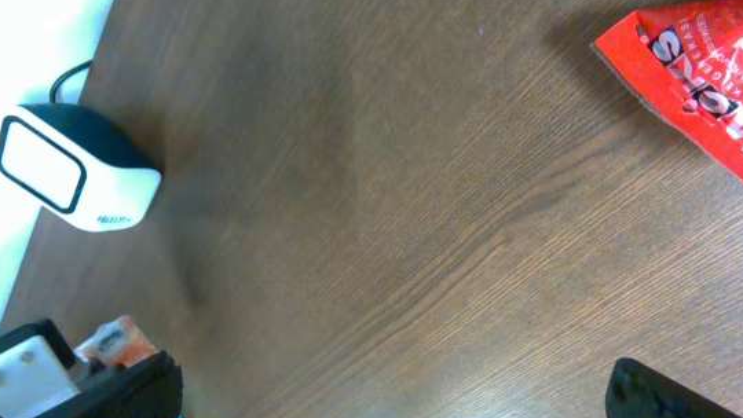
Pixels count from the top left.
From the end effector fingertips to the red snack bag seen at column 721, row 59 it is 8.7 in.
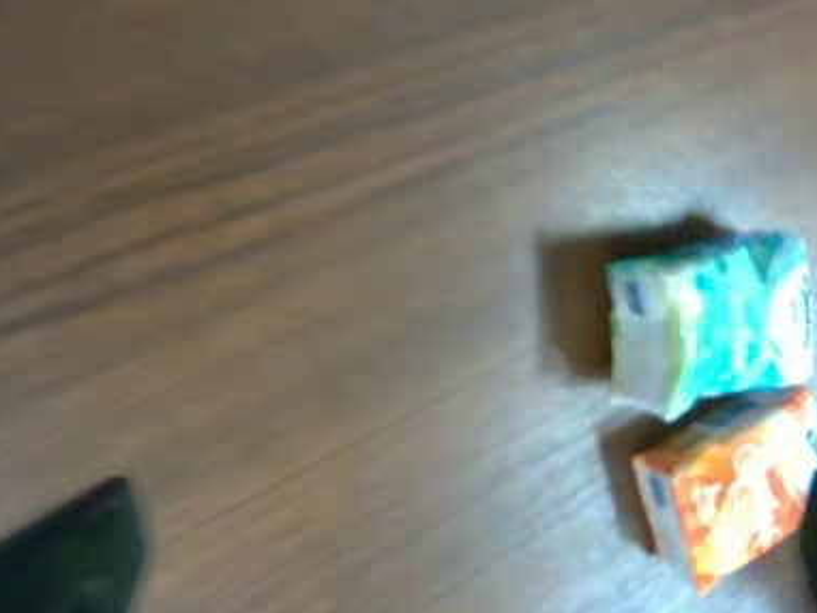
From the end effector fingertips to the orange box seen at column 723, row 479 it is 7.3 in.
